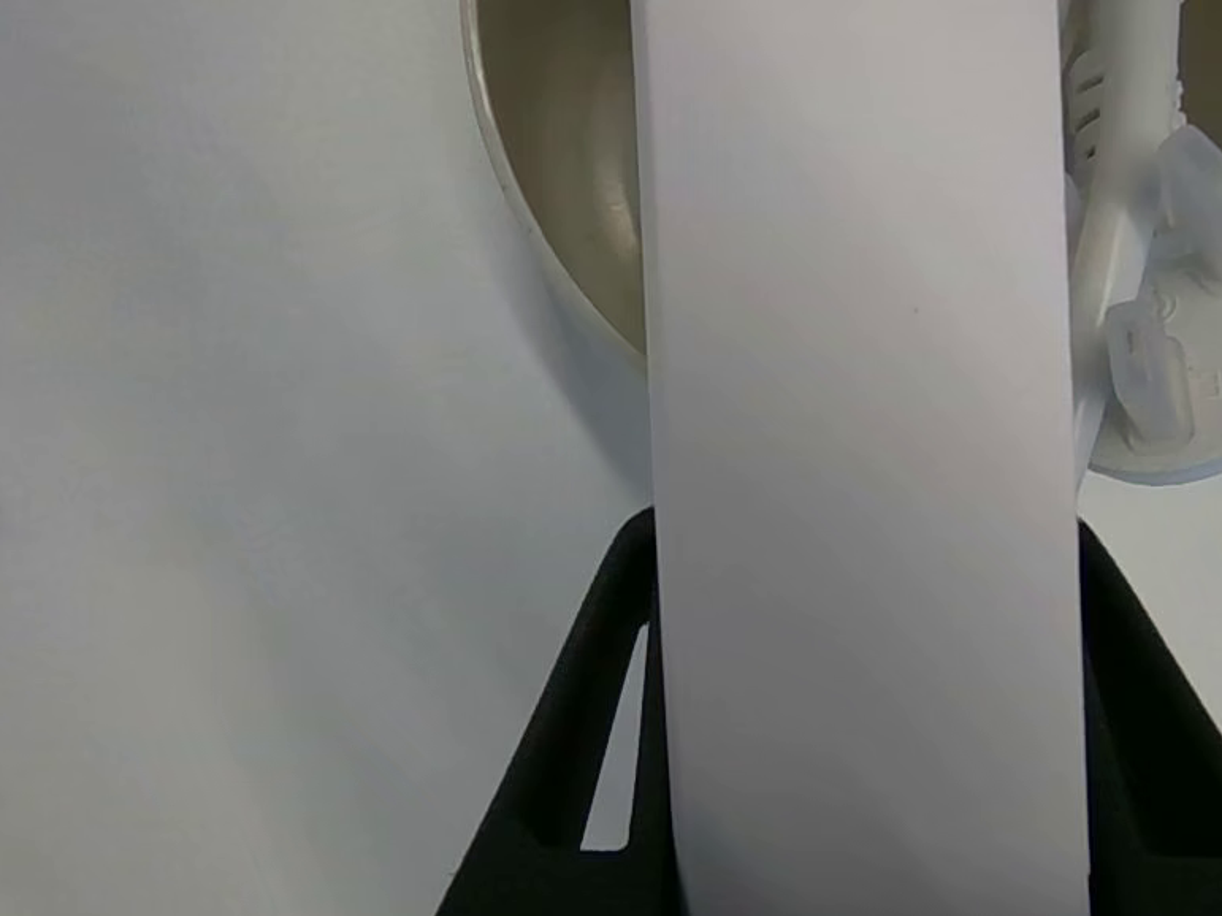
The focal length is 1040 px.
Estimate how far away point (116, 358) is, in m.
0.175
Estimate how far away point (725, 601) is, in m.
0.081
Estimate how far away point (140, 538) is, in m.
0.177
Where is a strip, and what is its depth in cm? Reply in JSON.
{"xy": [863, 522], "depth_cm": 8.0}
